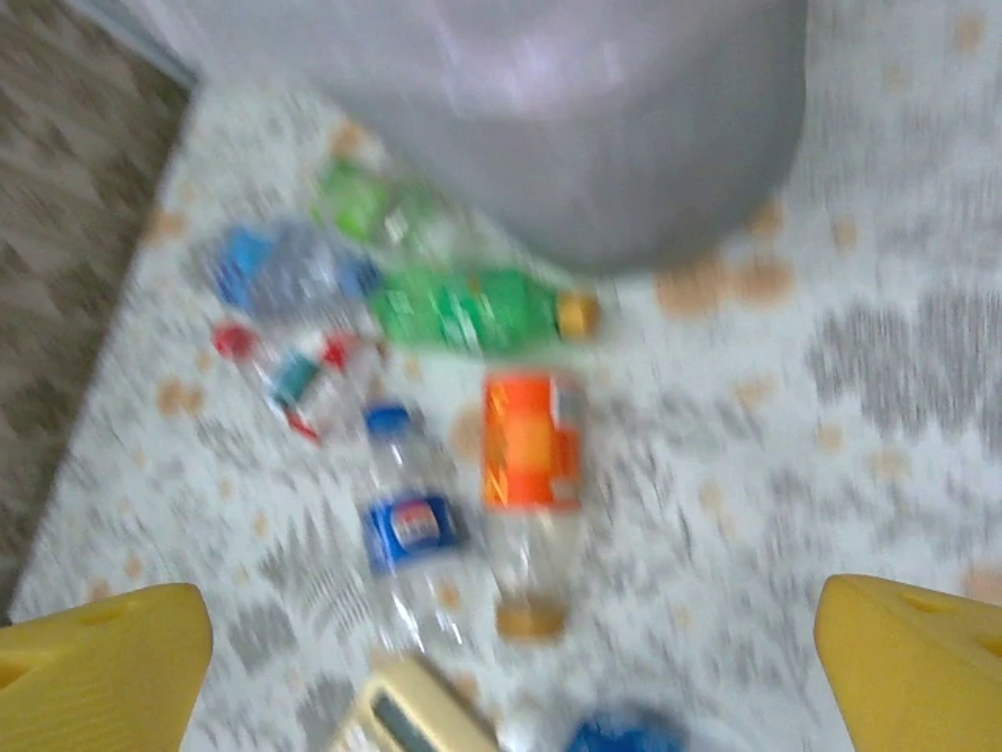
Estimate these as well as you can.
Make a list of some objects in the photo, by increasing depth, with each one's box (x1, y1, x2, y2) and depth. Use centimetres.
bottle with orange label: [482, 371, 584, 641]; 33.8 cm
bottle with blue label: [357, 403, 470, 650]; 36.4 cm
beige calculator: [329, 656, 499, 752]; 37.1 cm
green plastic bottle: [369, 265, 600, 356]; 37.8 cm
clear bottle with red cap: [213, 323, 382, 442]; 46.8 cm
bottle with blue label: [208, 221, 382, 323]; 50.4 cm

